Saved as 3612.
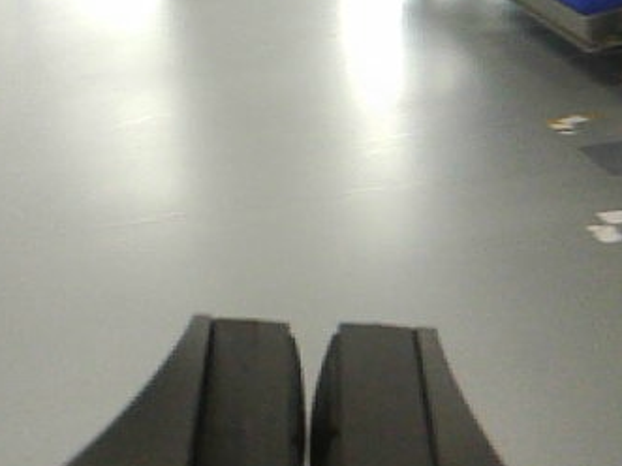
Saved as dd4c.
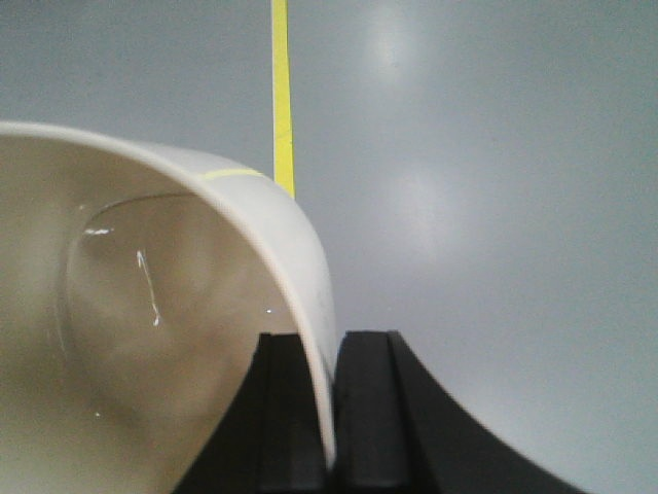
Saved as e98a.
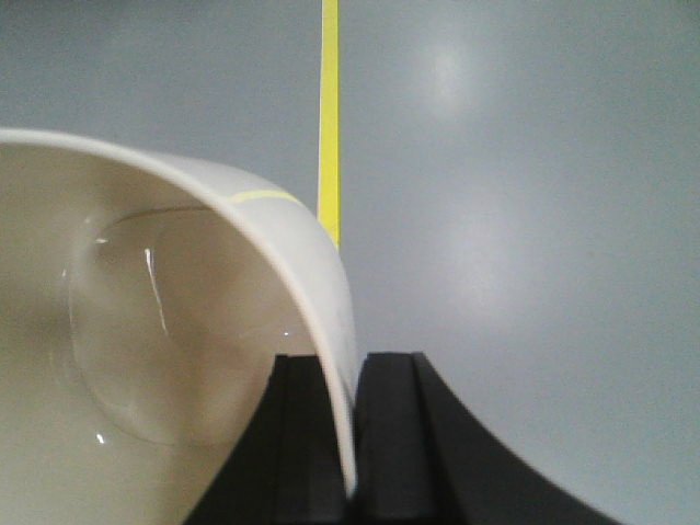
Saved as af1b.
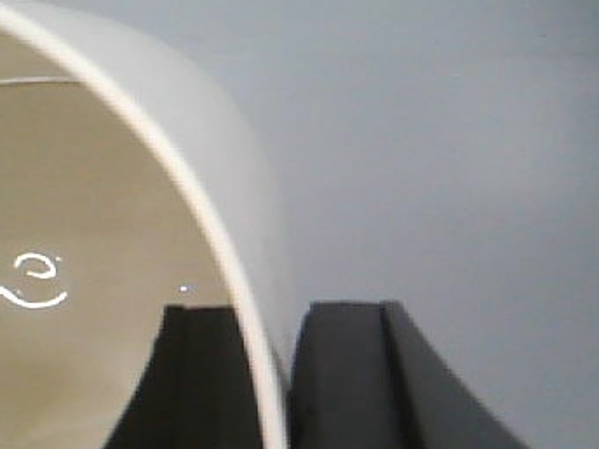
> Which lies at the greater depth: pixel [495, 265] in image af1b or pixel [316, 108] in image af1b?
pixel [495, 265] in image af1b
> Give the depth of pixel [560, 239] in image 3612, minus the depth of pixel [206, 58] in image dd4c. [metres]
0.68 m
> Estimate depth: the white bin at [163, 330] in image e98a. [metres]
0.20 m
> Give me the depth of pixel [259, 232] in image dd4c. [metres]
0.11 m
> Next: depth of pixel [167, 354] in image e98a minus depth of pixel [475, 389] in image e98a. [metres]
-0.98 m
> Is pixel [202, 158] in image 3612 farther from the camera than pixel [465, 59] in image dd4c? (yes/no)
yes
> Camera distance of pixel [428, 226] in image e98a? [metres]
1.32 m
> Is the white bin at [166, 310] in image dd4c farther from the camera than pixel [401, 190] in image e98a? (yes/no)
no
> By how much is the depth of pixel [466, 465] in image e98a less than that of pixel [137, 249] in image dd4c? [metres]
0.11 m
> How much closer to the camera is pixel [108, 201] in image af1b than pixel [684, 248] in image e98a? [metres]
1.14 m
